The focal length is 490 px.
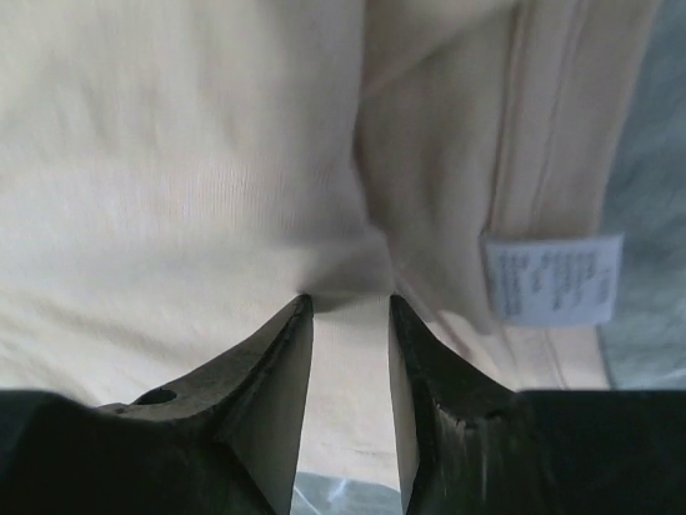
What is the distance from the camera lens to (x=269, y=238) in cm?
14.7

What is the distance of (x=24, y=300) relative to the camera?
0.201 m

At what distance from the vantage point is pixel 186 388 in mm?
81

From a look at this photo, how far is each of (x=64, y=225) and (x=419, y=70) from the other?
0.416 feet

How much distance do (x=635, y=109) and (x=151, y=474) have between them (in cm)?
10.3

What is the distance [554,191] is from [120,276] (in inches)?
5.70

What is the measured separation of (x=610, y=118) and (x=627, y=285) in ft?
0.164

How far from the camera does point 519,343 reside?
15.2 cm

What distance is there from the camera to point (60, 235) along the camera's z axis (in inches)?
6.63

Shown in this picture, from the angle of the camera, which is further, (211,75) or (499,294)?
(499,294)

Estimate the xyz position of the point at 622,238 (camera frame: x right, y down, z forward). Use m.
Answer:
(0.068, -0.005, 0.116)

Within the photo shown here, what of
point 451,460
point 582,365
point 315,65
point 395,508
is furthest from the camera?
point 395,508

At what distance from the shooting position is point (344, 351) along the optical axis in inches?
6.91

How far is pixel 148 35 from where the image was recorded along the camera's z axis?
11.8 cm

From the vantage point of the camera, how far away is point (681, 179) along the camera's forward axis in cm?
10.2

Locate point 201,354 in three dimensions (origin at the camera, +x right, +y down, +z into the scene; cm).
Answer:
(-5.5, 3.8, 19.4)

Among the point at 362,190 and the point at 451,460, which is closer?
the point at 451,460

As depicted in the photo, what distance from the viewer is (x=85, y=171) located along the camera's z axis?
0.151 m

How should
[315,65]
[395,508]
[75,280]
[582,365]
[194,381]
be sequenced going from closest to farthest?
[194,381] → [315,65] → [582,365] → [75,280] → [395,508]

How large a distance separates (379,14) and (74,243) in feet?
0.417

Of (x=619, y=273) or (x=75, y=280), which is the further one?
(x=75, y=280)

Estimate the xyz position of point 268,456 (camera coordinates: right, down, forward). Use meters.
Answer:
(-0.013, 0.034, 0.085)

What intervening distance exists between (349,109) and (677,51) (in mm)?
68
